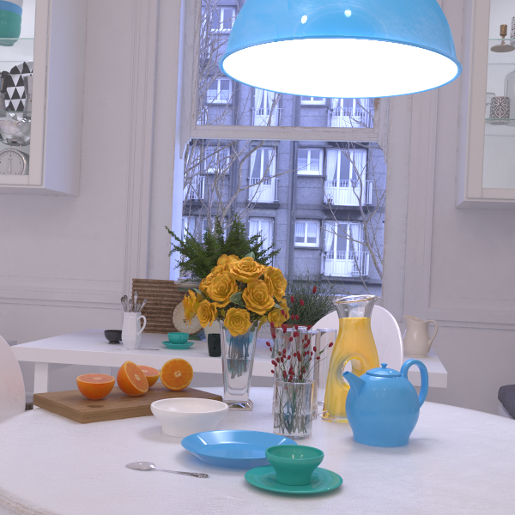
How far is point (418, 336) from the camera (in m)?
2.85
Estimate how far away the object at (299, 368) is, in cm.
144.1
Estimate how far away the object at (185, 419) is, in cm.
144.5
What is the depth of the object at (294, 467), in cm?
113.8
